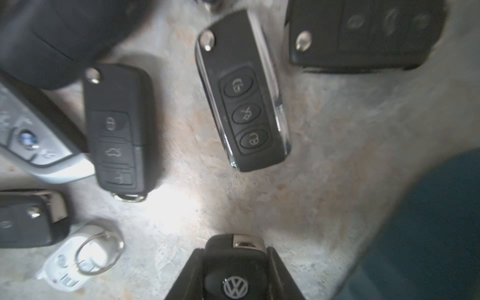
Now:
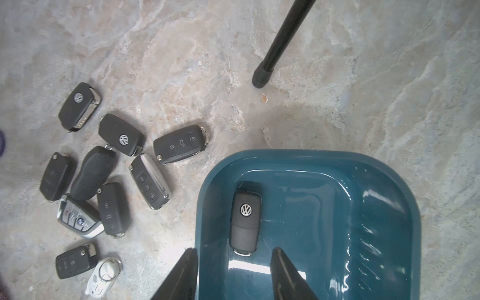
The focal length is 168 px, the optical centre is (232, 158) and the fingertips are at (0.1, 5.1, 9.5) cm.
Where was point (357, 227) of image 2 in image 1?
out of view
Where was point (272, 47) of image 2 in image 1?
out of view
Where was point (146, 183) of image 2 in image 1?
[249, 98]
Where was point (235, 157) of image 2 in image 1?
out of view
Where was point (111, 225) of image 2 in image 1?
[119, 174]
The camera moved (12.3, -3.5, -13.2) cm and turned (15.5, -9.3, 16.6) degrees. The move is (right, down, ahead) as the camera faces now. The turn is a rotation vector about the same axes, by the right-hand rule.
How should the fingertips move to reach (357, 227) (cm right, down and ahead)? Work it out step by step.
Match in image 1: out of view, so can't triangulate
Estimated depth ~ 17.8 cm
Right of the camera ~ 13.3 cm
Down from the camera ~ 6.8 cm
From the fingertips = (right, down, depth) - fingertips = (13.3, 6.8, 17.8) - (0.1, 5.1, 9.5) = (13.2, 1.7, 8.3) cm
Between the fingers? no
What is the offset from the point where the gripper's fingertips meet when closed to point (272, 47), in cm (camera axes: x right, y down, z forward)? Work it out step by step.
Match in image 1: out of view, so can't triangulate
Estimated depth ~ 15.8 cm
Right of the camera ~ 3.8 cm
Down from the camera ~ -9.8 cm
From the fingertips = (right, down, depth) - fingertips = (3.8, -9.8, 15.8) - (0.1, 5.1, 9.5) = (3.7, -14.9, 6.3) cm
Between the fingers? no
